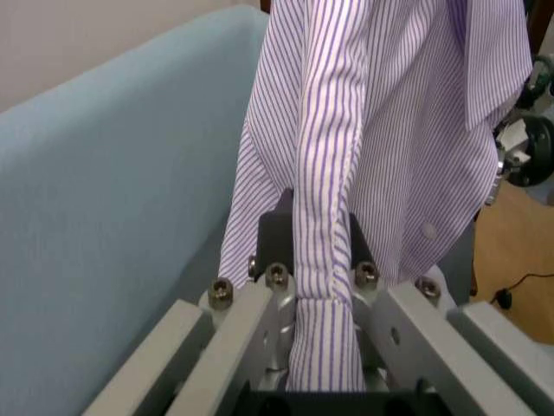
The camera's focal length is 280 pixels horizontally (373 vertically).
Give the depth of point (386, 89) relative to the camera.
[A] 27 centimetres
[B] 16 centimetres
B
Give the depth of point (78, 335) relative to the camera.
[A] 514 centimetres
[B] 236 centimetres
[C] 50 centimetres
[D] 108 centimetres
C
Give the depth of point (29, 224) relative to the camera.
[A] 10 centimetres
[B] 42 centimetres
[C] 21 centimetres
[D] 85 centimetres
B
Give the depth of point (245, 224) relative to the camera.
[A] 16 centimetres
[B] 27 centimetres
A
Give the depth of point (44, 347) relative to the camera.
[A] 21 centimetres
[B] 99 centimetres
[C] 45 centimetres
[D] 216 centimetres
C
